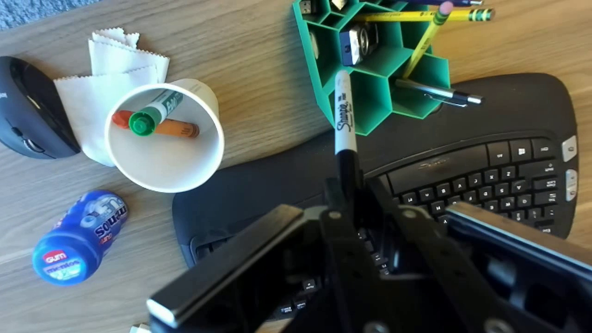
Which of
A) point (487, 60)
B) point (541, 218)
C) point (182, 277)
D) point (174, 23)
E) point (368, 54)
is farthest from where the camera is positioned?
point (541, 218)

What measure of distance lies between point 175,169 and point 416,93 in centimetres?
22.9

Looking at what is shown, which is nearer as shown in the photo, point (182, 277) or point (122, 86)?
point (182, 277)

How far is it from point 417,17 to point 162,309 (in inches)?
10.37

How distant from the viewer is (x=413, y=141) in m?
0.375

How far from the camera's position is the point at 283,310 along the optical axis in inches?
4.52

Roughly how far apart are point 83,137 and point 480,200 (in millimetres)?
445

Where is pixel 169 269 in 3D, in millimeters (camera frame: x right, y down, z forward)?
(-164, 136, 445)

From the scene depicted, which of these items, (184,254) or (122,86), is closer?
(122,86)

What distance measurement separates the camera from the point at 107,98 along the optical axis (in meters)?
0.344

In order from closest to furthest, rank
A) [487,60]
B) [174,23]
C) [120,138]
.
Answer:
1. [120,138]
2. [174,23]
3. [487,60]

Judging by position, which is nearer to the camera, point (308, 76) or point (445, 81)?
point (445, 81)

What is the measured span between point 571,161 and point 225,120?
15.63 inches

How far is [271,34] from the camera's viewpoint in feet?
1.117

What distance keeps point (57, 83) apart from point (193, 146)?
0.146 metres

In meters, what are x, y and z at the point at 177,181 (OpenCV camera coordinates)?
(-0.101, 0.013, 0.290)

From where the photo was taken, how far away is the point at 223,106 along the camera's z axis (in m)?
0.366

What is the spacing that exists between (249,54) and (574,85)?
14.67 inches

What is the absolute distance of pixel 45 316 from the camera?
0.458 m

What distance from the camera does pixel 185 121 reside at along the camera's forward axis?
35.7cm

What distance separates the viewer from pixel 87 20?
0.320 meters

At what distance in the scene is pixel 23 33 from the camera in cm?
32.0

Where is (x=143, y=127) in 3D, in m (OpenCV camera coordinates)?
(-0.106, -0.027, 0.236)
